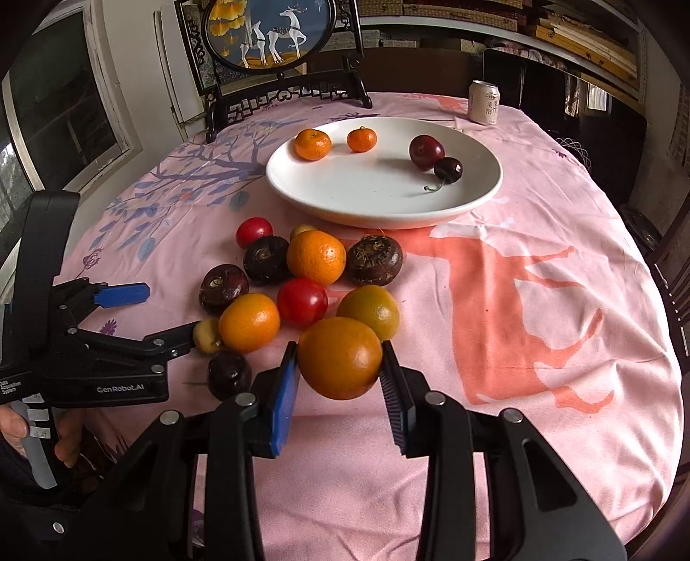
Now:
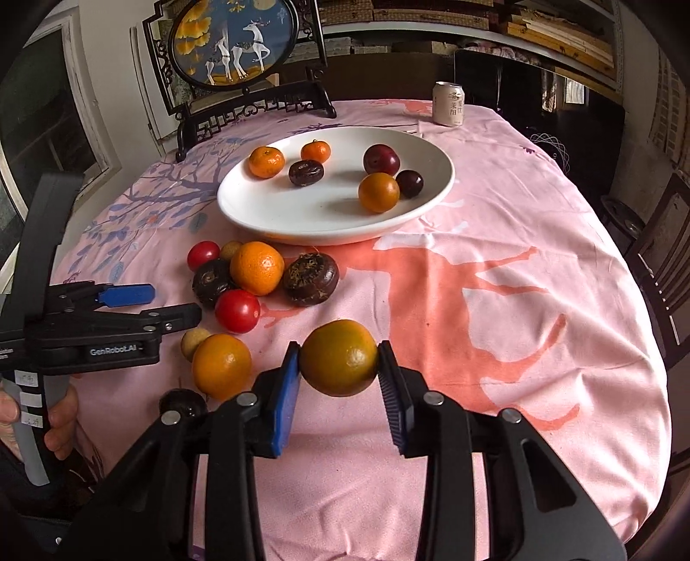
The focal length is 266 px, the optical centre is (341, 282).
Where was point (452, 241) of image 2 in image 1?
[502, 234]
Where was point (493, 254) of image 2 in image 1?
[537, 249]
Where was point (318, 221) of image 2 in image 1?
[376, 204]
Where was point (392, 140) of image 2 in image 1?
[437, 132]
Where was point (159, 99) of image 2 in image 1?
[186, 82]
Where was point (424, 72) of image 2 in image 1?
[453, 69]
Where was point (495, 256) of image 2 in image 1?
[539, 252]
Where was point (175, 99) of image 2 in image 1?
[203, 81]
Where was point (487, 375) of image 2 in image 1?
[539, 360]
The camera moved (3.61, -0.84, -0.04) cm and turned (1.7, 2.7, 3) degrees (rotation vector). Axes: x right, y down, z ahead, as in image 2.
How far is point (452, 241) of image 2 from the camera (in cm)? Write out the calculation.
Same point in image 1: (502, 234)
Lens distortion: too large to triangulate
Estimated depth ≈ 20.9 cm
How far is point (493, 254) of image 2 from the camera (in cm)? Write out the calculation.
Same point in image 1: (537, 249)
Lens distortion: too large to triangulate
Estimated depth ≈ 19.5 cm
